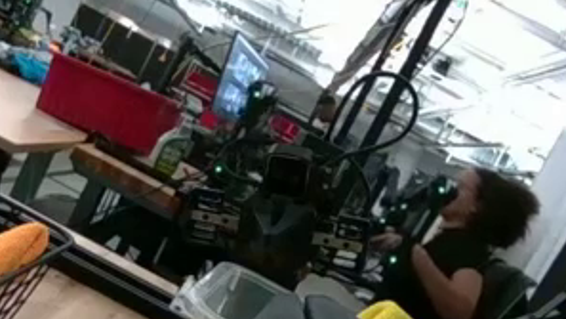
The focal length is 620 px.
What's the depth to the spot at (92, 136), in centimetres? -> Its depth is about 209.9 cm.
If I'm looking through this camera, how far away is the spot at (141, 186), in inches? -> Somewhere near 71.8 in.
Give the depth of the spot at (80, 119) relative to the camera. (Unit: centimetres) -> Around 215.6 cm.
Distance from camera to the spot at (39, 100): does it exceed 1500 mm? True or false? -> True.
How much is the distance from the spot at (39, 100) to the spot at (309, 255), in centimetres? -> Looks like 183.9 cm.
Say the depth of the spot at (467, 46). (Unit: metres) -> 5.642 m from the camera.
